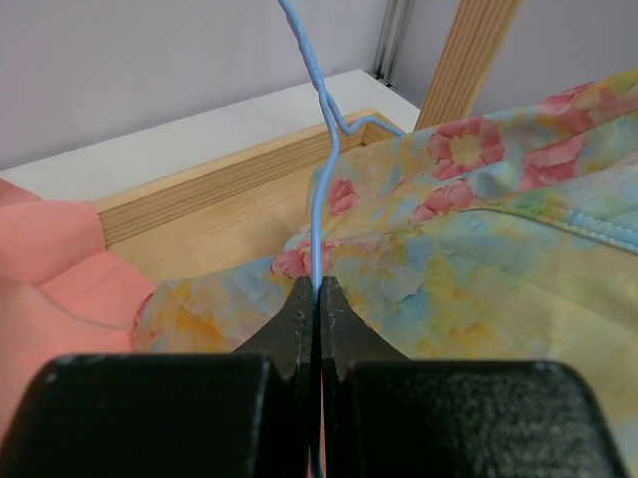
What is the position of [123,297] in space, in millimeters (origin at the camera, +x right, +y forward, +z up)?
(-171, 341, -50)

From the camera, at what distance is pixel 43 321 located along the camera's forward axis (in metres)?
0.287

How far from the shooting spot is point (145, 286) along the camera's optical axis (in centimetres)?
35.4

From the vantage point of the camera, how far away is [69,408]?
0.031m

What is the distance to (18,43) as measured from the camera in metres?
0.377

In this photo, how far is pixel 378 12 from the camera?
2.131ft

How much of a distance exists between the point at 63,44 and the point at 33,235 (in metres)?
0.212

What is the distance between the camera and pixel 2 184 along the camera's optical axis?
1.162 ft

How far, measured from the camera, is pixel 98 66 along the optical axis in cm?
43.4

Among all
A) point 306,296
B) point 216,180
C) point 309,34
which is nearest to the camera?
point 306,296

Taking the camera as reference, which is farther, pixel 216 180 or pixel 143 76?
pixel 143 76

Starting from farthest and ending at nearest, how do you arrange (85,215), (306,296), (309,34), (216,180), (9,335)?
(309,34), (216,180), (85,215), (9,335), (306,296)

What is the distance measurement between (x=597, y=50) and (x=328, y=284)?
1.763 ft

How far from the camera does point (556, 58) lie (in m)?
0.508

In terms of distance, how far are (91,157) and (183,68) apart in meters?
0.160

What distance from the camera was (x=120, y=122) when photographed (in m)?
0.494

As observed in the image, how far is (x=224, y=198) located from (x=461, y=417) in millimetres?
431

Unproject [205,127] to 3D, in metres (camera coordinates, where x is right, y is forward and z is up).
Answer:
(-0.155, 0.533, 0.153)

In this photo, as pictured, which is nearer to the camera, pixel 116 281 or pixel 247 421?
pixel 247 421

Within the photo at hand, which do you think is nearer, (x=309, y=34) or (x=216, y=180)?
(x=216, y=180)

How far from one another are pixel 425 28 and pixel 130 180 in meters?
0.516

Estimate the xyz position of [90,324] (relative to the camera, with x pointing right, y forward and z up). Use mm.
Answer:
(-180, 309, -67)

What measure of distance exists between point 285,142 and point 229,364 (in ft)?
1.429
